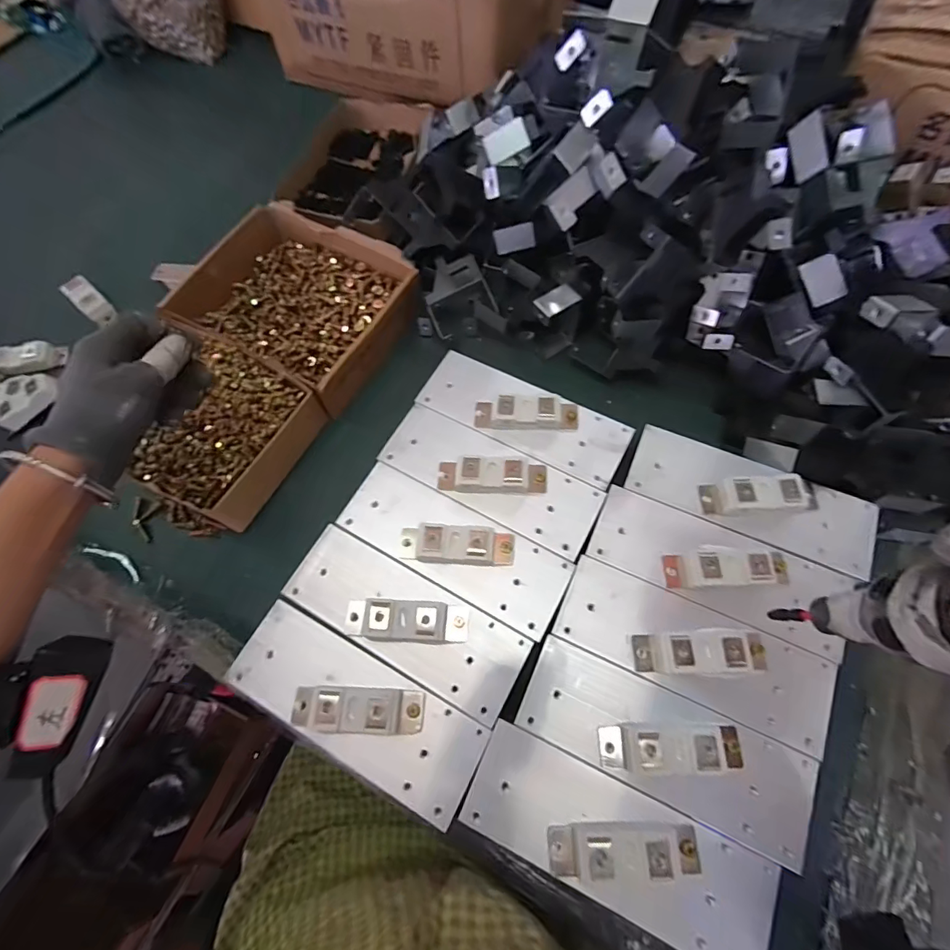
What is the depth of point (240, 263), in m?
0.47
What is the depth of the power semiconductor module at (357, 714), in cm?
31.6
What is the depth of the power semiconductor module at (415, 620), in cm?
33.8
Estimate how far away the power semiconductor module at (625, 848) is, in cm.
27.9
